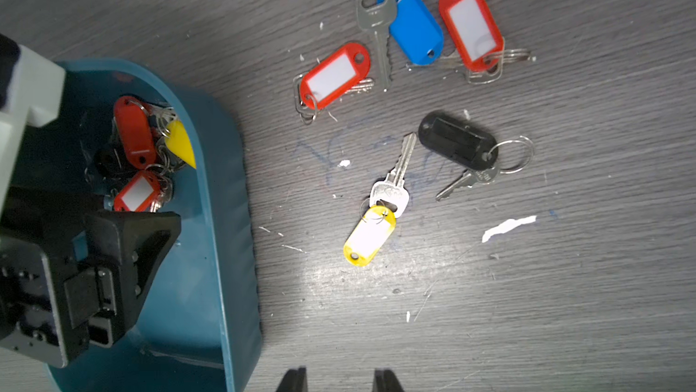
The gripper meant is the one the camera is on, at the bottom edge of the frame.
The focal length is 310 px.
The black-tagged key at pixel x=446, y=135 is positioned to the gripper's right.
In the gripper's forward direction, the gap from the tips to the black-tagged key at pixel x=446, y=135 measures 12.7 cm.
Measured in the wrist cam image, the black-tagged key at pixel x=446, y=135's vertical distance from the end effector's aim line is 3.8 cm up.
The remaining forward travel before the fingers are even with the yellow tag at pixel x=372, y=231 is 12.4 cm.
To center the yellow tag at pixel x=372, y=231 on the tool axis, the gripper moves 1.5 cm right and 2.4 cm down.
